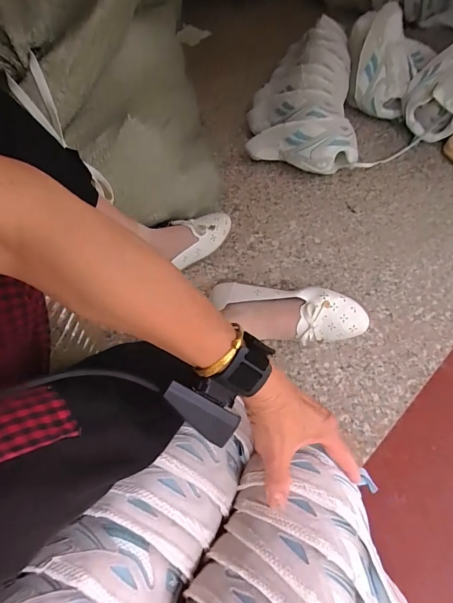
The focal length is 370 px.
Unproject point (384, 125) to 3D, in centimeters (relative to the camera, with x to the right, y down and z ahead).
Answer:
(40.1, -44.7, 93.7)

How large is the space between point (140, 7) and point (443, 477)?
0.769m

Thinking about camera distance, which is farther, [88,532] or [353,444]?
[353,444]

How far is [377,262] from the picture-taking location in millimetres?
681

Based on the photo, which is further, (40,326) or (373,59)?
(373,59)

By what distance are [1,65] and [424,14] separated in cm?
146.4

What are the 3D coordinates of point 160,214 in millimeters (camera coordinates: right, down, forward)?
(-109, -142, 605)

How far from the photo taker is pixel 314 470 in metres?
0.351

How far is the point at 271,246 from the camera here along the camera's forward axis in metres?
0.703

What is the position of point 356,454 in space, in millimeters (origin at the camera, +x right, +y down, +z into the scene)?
(177, 207, 500)

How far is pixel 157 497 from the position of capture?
1.127ft

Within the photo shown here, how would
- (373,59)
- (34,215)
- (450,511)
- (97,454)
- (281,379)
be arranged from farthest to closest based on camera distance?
(373,59) > (450,511) > (281,379) > (97,454) > (34,215)

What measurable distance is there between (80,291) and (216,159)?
27.98 inches

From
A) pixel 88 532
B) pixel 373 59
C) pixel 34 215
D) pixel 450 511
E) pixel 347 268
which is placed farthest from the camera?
pixel 373 59

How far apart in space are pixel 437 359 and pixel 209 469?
41.3cm

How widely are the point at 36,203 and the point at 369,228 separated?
666 mm

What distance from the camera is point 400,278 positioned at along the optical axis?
66.5 cm

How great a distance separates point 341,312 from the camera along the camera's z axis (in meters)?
0.532

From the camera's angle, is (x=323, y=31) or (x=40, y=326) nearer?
(x=40, y=326)

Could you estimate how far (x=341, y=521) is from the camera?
13.02 inches

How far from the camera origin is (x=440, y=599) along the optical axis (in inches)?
16.43

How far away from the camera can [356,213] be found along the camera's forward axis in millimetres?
760

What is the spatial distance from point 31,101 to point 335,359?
543 mm
